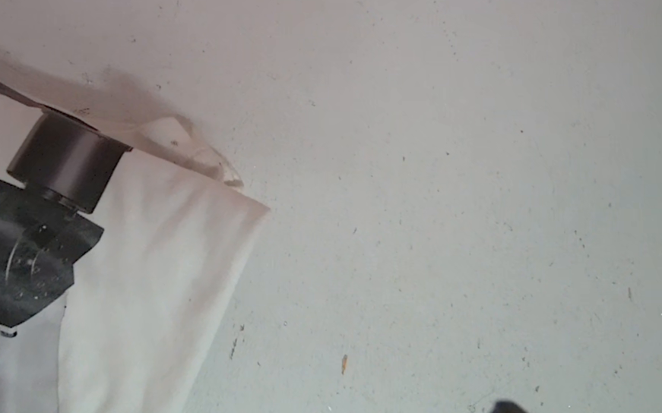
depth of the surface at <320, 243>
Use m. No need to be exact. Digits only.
0.31
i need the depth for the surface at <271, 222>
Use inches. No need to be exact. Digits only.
12
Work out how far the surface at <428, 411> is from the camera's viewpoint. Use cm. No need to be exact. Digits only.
34
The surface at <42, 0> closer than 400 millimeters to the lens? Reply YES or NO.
YES
